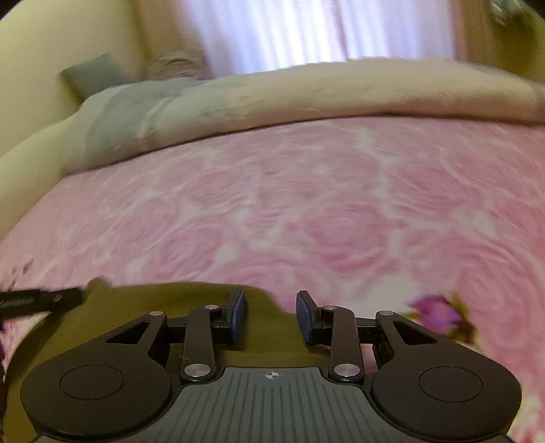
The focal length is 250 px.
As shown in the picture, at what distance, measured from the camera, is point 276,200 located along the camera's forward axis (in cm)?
29.9

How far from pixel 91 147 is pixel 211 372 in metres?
0.952

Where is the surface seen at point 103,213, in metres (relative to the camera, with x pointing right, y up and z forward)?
(-0.311, 0.039, 0.394)

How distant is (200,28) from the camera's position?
4.347ft

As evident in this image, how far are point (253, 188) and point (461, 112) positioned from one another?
1.760ft

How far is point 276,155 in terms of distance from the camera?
1.354 ft

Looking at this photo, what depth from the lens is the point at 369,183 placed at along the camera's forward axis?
0.931 feet

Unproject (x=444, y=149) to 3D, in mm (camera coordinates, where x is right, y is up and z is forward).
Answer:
(278, 137, 321)

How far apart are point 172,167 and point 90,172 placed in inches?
20.33

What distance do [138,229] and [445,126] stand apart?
0.594m

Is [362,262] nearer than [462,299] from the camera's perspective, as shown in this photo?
No

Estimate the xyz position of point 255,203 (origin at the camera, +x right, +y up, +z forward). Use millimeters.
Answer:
(-19, 38, 305)

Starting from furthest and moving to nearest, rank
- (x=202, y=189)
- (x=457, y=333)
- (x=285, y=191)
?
(x=202, y=189)
(x=285, y=191)
(x=457, y=333)

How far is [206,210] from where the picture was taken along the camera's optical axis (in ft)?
1.040

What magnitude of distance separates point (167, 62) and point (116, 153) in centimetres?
129.7

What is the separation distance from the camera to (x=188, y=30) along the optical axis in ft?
4.387

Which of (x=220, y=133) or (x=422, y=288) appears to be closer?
(x=422, y=288)

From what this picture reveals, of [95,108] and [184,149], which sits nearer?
[184,149]

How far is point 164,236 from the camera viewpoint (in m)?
0.285

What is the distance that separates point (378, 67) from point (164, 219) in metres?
0.643

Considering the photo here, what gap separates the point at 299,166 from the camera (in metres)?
0.358

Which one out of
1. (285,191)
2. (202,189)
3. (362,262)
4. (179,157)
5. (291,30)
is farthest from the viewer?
(291,30)

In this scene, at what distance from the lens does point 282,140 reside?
1.517 feet
